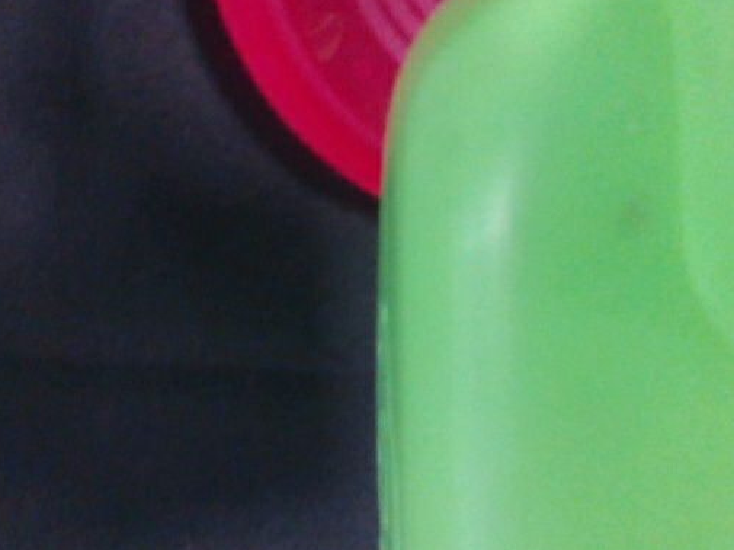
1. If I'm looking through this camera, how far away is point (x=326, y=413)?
approx. 25.5cm
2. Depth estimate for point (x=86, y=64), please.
approx. 25.6cm
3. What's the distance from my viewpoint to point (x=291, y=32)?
approx. 24.8cm
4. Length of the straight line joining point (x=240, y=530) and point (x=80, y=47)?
approx. 14.6cm
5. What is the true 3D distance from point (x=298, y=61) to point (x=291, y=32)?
approx. 0.9cm
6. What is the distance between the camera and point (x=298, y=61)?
approx. 24.7cm
